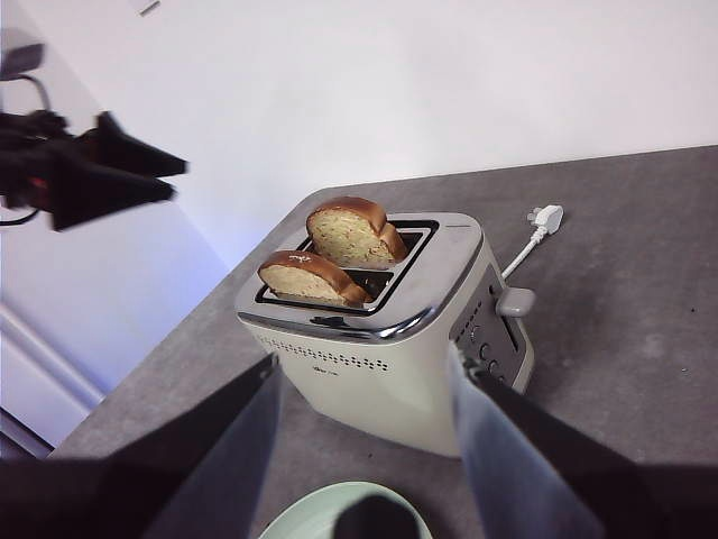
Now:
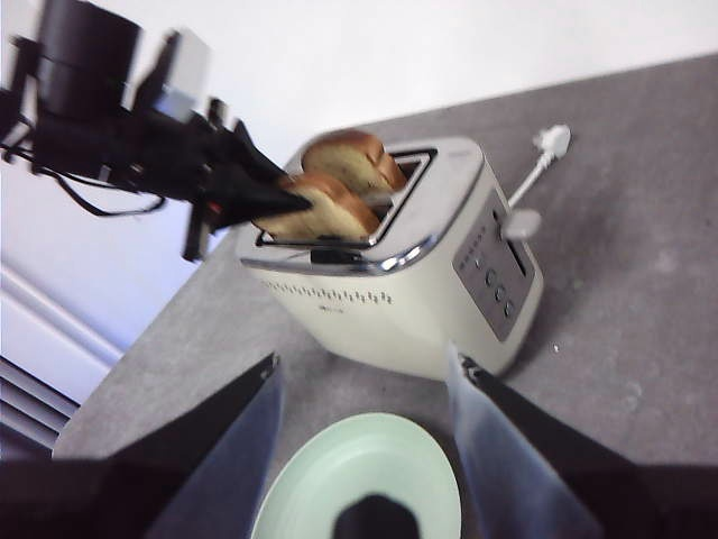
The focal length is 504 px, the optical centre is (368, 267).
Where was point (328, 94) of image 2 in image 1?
[332, 154]
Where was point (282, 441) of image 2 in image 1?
[262, 503]
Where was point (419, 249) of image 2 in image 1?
[418, 320]
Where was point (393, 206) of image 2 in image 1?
[393, 275]
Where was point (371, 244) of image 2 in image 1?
[371, 311]
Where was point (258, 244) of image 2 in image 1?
[258, 300]
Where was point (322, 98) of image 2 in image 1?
[326, 157]
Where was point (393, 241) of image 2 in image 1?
[392, 310]
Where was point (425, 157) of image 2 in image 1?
[427, 230]
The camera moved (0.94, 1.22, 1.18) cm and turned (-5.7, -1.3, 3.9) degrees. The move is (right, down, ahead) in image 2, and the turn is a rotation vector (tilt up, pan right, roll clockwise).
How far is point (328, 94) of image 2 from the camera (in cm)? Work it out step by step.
Same point in image 1: (332, 154)
Lens distortion: small
Without the rotation = (332, 154) rotated by (5.7, 1.3, -3.9) degrees = (333, 103)
Shift in y = 103 - 94 = 9 px, too small to triangulate
Depth ≈ 102.4 cm
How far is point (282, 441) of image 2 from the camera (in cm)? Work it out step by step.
Same point in image 1: (262, 503)
Lens distortion: small
Without the rotation = (262, 503) rotated by (5.7, 1.3, -3.9) degrees = (292, 449)
Shift in x = 292 - 282 = 10 px
Pixels from centre = 292 - 368 = -76 px
Depth = (focal length * move right - pixels from centre * move ahead) / shift = (504 * 0.94 - (-76) * 1.18) / 10 = (473.76 - (-89.68)) / 10 = 563.44 / 10 = 56.3 cm
